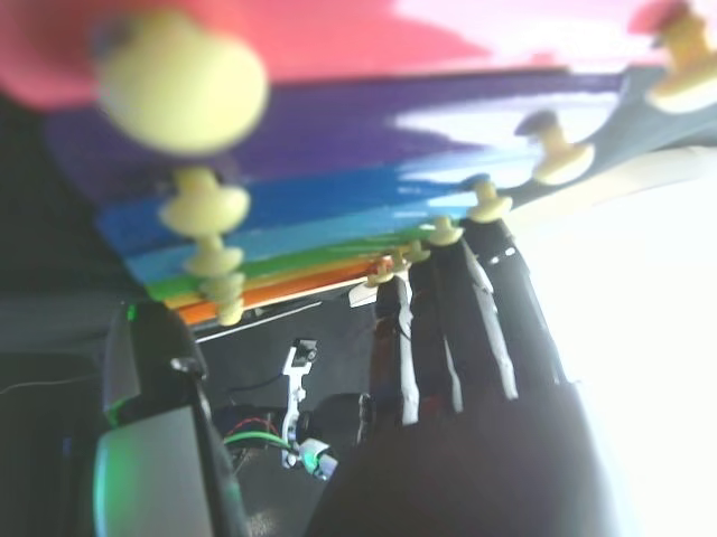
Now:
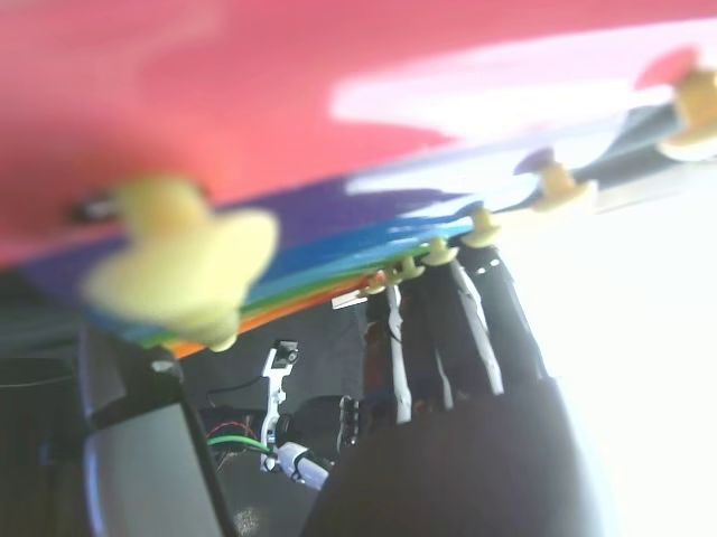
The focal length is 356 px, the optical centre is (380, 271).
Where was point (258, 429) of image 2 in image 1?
[279, 425]
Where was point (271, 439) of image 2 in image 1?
[292, 435]
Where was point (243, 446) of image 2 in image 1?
[265, 443]
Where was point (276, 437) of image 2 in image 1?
[296, 434]
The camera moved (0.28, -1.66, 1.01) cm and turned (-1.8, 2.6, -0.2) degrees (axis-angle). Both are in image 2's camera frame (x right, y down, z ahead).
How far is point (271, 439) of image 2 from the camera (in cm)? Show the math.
In image 1: (292, 435)
Lens distortion: small
Corrected for the turn = (292, 435) rotated by (1.8, -2.6, 0.2) degrees = (275, 423)
Shift in y = 423 − 439 = -16 px
Pixels from centre = 423 − 271 = 152 px
Depth = (focal length × move down − pixels from centre × move ahead) ÷ shift = (356 × (-1.66) − 152 × 1.01) ÷ (-16) = (-590.96 − 153.52) ÷ (-16) = -744.48 ÷ (-16) = 46.5 cm
